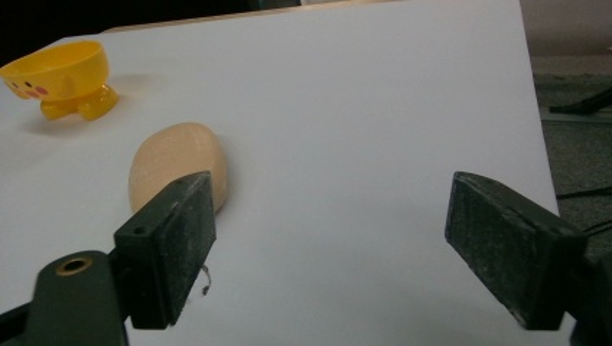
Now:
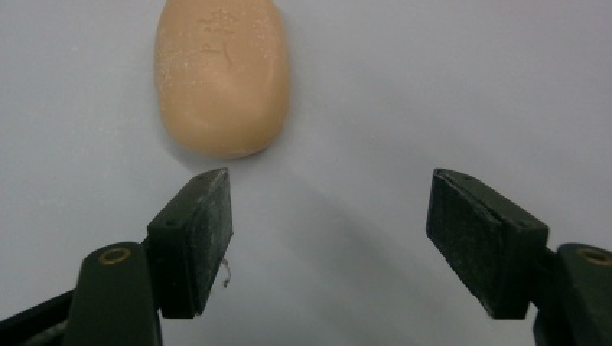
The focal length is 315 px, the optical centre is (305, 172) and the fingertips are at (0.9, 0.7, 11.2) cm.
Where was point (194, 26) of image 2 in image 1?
[152, 152]
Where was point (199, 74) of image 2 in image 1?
[154, 173]
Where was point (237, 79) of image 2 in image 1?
[180, 166]
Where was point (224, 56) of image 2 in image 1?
[170, 159]
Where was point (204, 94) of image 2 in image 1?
[157, 182]
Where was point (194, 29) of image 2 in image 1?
[151, 153]
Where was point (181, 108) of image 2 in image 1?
[142, 197]
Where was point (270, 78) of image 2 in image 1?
[205, 160]
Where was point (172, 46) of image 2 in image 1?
[138, 167]
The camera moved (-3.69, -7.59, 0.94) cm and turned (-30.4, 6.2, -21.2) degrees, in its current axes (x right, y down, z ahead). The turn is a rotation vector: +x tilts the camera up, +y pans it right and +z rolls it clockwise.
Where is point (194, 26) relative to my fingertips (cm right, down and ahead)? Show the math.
Match in image 1: (152, 152)
Lens distortion: small
Without the rotation = (152, 152) rotated by (30.4, -6.2, 21.2) degrees = (119, -136)
Parallax in y = -136 - 26 = -162 px
Pixels from centre = -136 - 172 = -308 px
Depth = (focal length * move down - pixels from centre * move ahead) / parallax = (315 * (-7.59) - (-308) * 0.94) / (-162) = (-2390.85 - (-289.52)) / (-162) = -2101.33 / (-162) = 13.0 cm
Right of the camera = (x - centre x) * depth / focal length = (194 - 305) * 13.0 / 315 = -4.6 cm
Down from the camera = (y - centre y) * depth / focal length = (26 - 172) * 13.0 / 315 = -6.0 cm
From the fingertips = (right, down, depth) - fingertips = (-4.6, -6.0, 13.0) - (0.9, 0.7, 11.2) = (-5.5, -6.7, 1.8) cm
Is that point where the fingertips would close? no
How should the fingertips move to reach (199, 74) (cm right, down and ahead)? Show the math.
Match in image 1: (154, 173)
Lens distortion: small
Without the rotation = (154, 173) rotated by (30.4, -6.2, 21.2) degrees = (119, -100)
Parallax in y = -100 - 74 = -174 px
Pixels from centre = -100 - 172 = -272 px
Depth = (focal length * move down - pixels from centre * move ahead) / parallax = (315 * (-7.59) - (-272) * 0.94) / (-174) = (-2390.85 - (-255.68)) / (-174) = -2135.17 / (-174) = 12.3 cm
Right of the camera = (x - centre x) * depth / focal length = (199 - 305) * 12.3 / 315 = -4.1 cm
Down from the camera = (y - centre y) * depth / focal length = (74 - 172) * 12.3 / 315 = -3.8 cm
From the fingertips = (right, down, depth) - fingertips = (-4.1, -3.8, 12.3) - (0.9, 0.7, 11.2) = (-5.0, -4.5, 1.1) cm
Is that point where the fingertips would close? no
